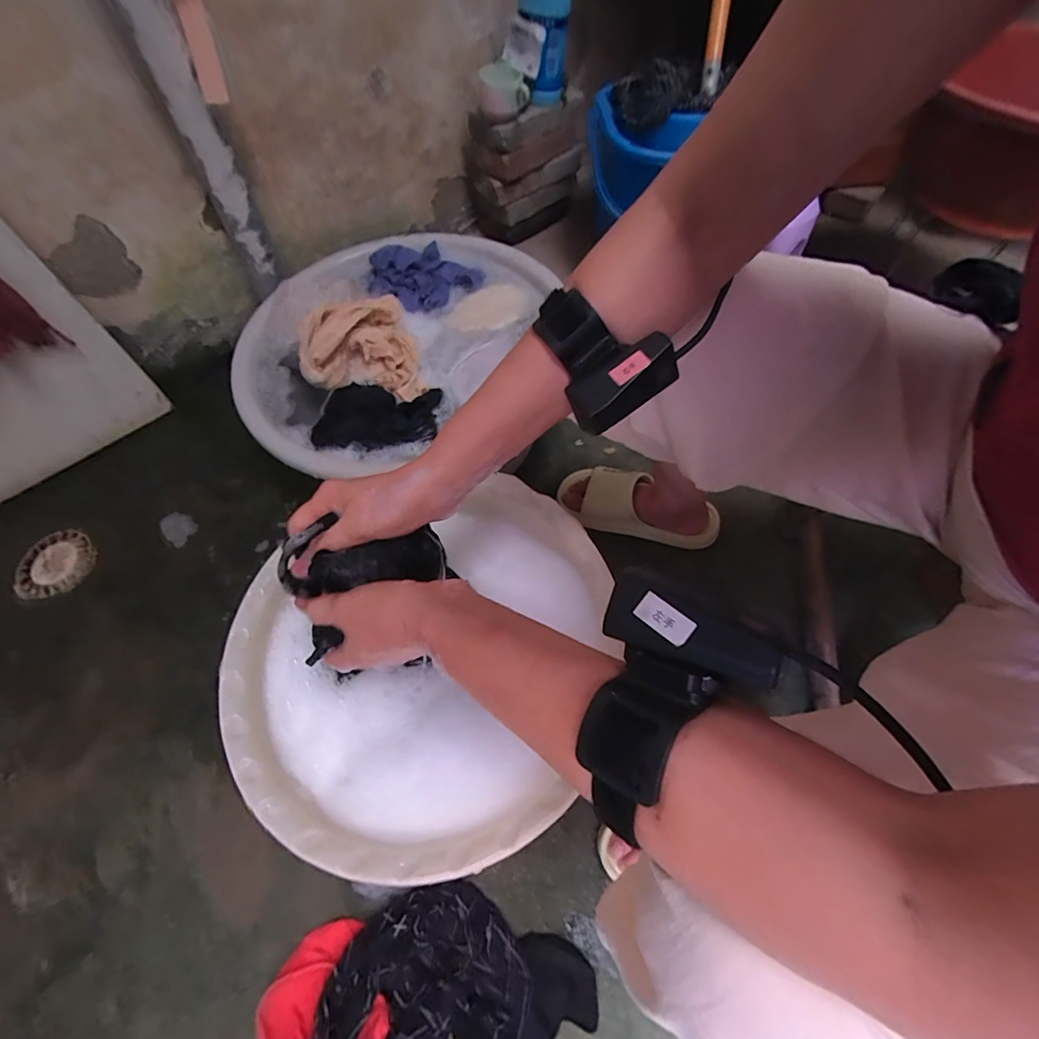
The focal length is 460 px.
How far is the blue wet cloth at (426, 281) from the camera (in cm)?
75.4
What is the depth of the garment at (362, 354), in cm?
64.3
